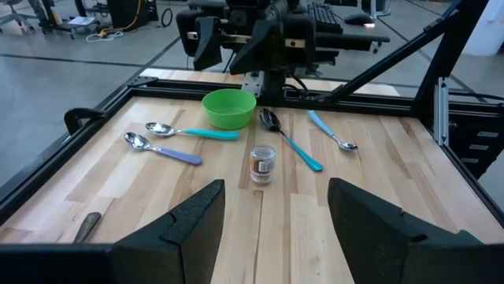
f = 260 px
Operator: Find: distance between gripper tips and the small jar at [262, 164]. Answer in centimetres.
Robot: 29 centimetres.
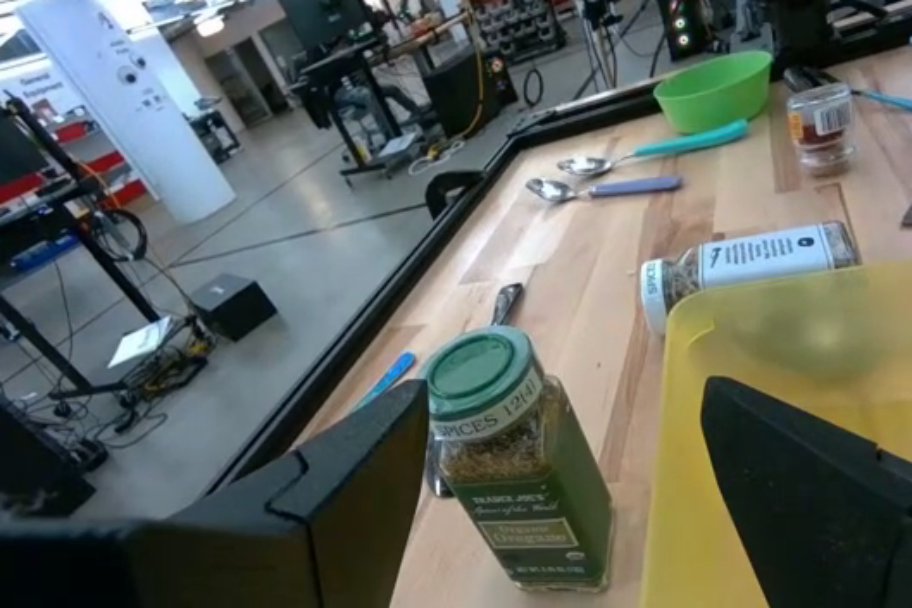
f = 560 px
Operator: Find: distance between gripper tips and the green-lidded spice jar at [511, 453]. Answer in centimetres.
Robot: 9 centimetres.
